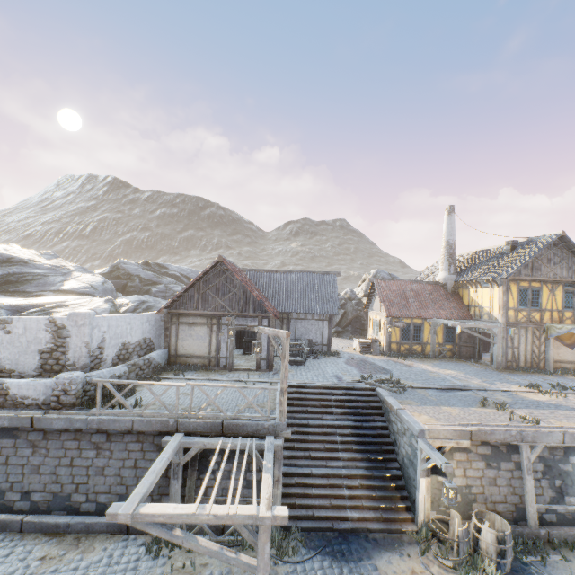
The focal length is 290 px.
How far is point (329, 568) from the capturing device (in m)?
7.98

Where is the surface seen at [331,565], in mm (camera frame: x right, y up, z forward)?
(1222, -7798, 8062)

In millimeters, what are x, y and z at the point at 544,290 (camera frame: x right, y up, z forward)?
(16715, -205, 18734)

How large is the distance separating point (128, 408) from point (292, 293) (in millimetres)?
13514

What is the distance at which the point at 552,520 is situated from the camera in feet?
30.9

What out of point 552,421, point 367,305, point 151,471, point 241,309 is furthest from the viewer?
point 367,305

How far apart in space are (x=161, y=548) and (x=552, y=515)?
1234cm

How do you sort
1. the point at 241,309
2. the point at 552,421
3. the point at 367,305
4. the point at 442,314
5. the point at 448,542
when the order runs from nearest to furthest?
the point at 448,542
the point at 552,421
the point at 241,309
the point at 442,314
the point at 367,305

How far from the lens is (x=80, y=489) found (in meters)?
9.04

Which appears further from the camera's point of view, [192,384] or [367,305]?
[367,305]

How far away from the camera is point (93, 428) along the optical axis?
9.20 meters

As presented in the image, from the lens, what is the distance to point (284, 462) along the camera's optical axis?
1071 centimetres

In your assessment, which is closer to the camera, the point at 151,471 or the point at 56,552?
the point at 151,471

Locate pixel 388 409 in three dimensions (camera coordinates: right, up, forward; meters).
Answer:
(4.26, -5.13, 12.12)

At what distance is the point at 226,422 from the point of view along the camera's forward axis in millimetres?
9336

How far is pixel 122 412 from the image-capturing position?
930cm

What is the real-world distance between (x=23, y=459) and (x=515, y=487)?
16008 mm

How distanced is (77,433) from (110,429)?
1153 mm

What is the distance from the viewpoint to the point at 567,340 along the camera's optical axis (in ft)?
60.9

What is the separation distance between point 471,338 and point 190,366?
19.4 metres

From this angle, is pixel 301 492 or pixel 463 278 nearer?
pixel 301 492

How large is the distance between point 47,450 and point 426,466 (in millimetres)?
12058

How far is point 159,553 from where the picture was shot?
319 inches
